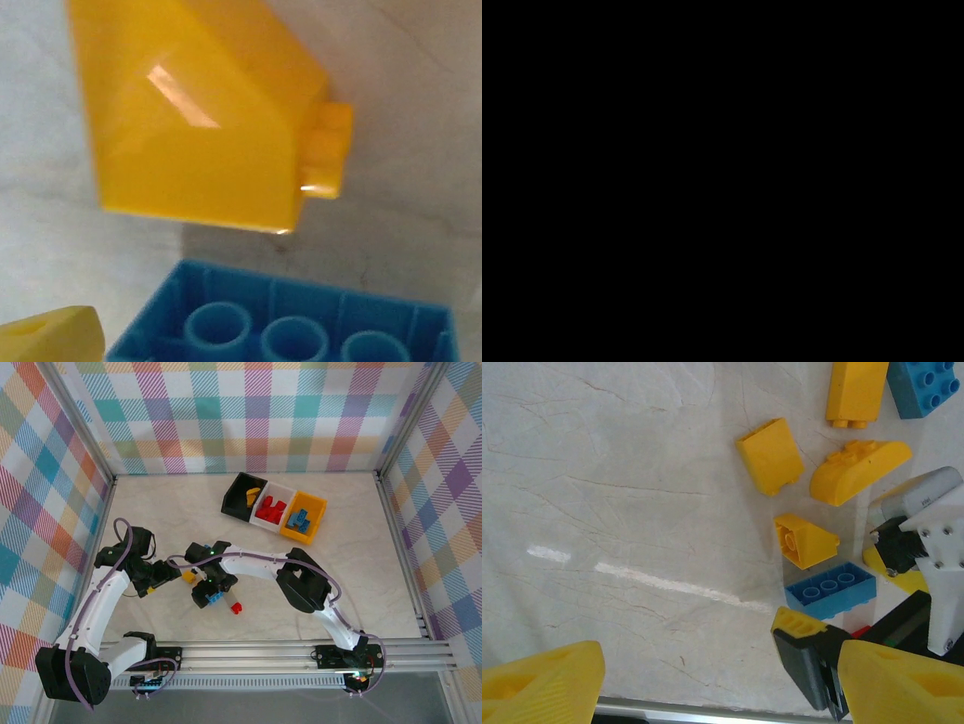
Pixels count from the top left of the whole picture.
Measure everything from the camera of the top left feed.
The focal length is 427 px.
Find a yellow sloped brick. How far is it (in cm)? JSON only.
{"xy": [198, 100], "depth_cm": 5.1}
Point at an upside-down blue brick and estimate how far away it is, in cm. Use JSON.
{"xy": [296, 349], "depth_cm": 8.7}
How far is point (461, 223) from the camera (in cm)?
8.5
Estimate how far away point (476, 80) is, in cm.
7.4
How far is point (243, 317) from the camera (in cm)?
8.8
